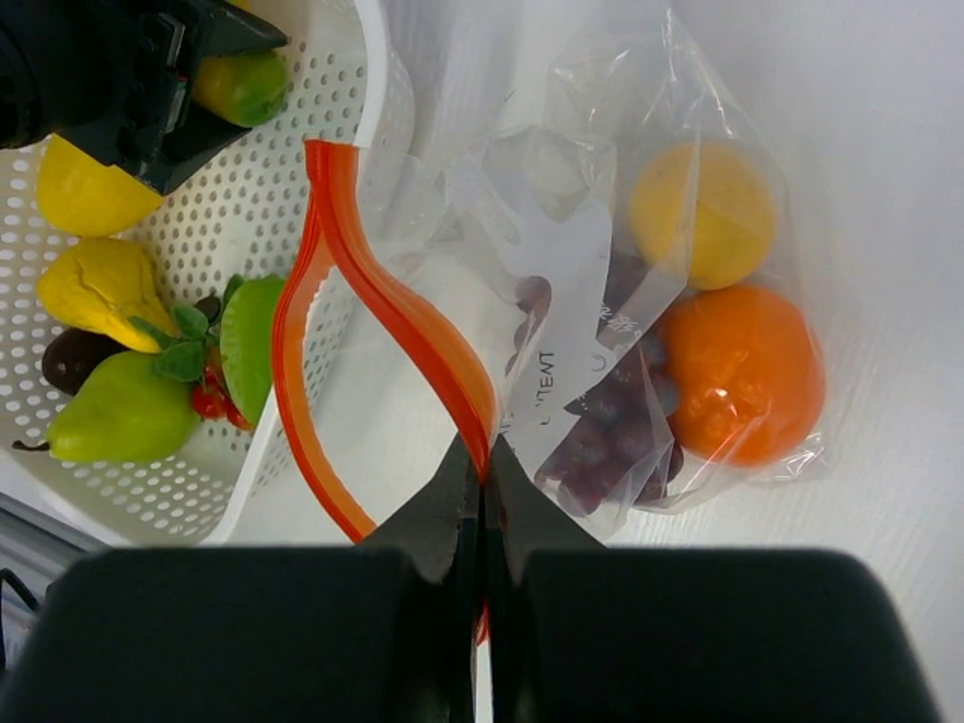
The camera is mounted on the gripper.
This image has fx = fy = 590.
Determine the physical width of the orange fruit at (744, 365).
Approximately 0.064 m
Is the breadth of the yellow fruit at (734, 210) smaller than 0.2 m?
Yes
